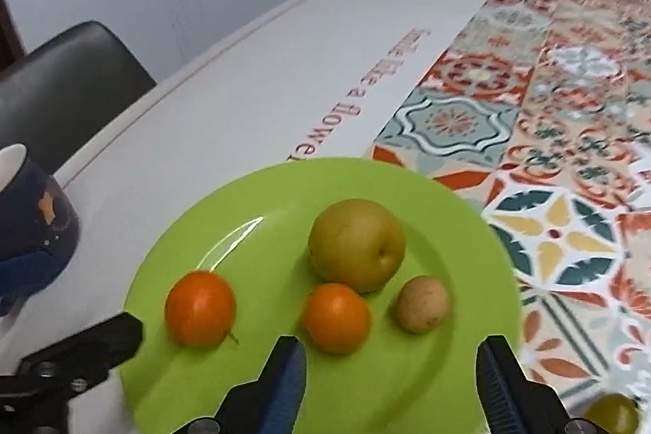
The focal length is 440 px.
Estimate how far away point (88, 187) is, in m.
0.33
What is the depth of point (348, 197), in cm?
27.8
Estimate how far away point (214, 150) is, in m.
0.35
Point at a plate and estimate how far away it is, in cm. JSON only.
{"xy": [386, 414], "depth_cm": 19.0}
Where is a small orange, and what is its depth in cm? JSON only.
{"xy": [335, 318], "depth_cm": 20.0}
